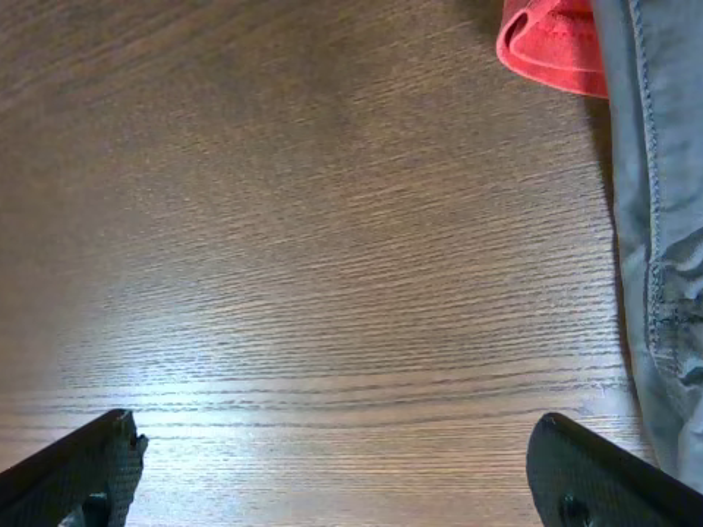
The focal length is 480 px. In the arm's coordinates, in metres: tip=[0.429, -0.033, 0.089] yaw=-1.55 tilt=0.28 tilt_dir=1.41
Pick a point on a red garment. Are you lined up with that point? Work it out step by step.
Red garment: at (548, 41)
Where the gripper would land: (403, 262)
Error right in the image: about 0.039 m
Error up in the image: about 0.077 m
Image right, in the arm's axes = (cos(yaw), sin(yaw)) = (cos(-1.55), sin(-1.55)) = (0.021, -1.000)
Image up, in the arm's axes = (-sin(yaw), cos(yaw)) = (1.000, 0.021)
Move = error right * image right + error up * image up = 0.039 * (0.021, -1.000) + 0.077 * (1.000, 0.021) = (0.078, -0.037) m
Goal = tip + move = (0.429, -0.033) + (0.078, -0.037) = (0.507, -0.070) m
Distance to move = sqrt(0.078^2 + (-0.037)^2) = 0.086 m
Lined up (within 0.02 m)? 0.086 >= 0.02, so no
